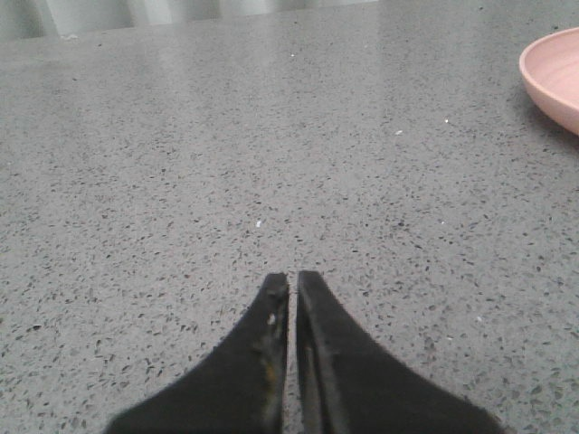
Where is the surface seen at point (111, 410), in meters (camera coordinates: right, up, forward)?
(-0.058, -0.069, 0.147)

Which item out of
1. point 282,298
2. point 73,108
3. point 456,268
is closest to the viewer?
point 282,298

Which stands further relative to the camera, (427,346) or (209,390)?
(427,346)

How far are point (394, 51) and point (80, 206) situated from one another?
303 mm

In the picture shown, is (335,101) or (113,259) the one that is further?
(335,101)

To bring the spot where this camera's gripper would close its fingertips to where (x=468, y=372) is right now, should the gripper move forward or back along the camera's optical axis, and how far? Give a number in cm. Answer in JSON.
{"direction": "forward", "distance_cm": 2.7}

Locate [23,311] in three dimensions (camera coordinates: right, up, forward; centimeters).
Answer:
(-11.2, -4.7, 18.9)

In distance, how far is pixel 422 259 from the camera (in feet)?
0.613

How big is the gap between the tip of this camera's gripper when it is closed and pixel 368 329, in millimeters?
55

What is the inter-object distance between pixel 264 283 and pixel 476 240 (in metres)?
0.125

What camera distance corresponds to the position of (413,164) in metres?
0.249

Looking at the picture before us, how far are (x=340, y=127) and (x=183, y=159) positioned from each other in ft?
0.345

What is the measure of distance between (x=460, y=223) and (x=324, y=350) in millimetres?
147

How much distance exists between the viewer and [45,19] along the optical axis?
0.643m

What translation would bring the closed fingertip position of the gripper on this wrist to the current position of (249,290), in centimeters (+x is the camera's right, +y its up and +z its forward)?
(-1.6, -0.5, 6.8)

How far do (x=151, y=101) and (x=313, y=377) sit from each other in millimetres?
343

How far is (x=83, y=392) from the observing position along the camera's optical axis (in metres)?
0.154

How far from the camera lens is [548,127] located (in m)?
0.263

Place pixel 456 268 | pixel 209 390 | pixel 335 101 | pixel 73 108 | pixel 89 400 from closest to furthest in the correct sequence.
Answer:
1. pixel 209 390
2. pixel 89 400
3. pixel 456 268
4. pixel 335 101
5. pixel 73 108

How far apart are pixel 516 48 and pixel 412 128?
6.69 inches

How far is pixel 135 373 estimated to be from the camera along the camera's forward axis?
0.158 metres

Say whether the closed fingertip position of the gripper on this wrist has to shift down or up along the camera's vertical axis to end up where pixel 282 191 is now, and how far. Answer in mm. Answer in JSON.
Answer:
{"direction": "up", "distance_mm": 37}

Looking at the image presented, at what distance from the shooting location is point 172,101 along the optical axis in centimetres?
37.2

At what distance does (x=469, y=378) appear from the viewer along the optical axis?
0.142 m

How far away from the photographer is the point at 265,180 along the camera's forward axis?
0.253 metres

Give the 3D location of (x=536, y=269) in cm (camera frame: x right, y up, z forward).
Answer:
(9.6, -2.8, 17.6)

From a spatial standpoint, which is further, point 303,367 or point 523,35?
point 523,35
